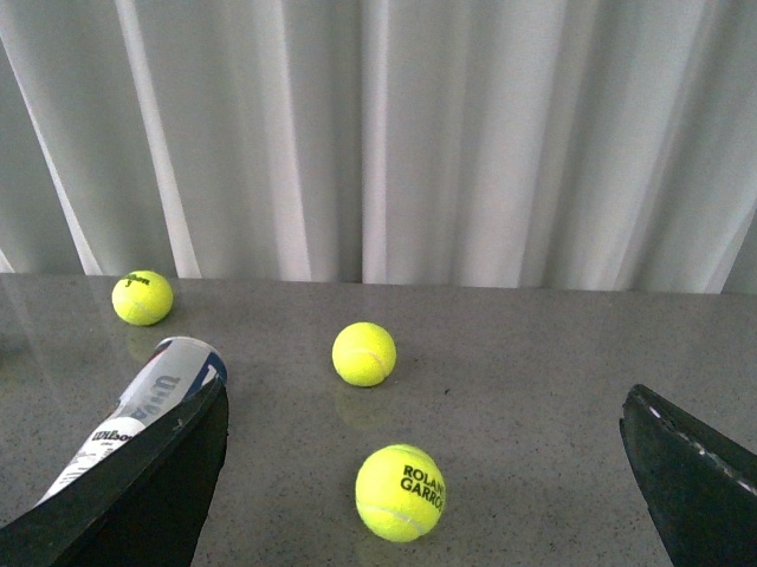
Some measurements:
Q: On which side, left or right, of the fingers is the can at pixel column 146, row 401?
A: left
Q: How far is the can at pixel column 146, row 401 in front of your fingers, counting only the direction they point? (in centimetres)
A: approximately 19.7 centimetres
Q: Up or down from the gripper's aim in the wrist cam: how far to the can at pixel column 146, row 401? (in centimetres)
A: 19.0 centimetres down
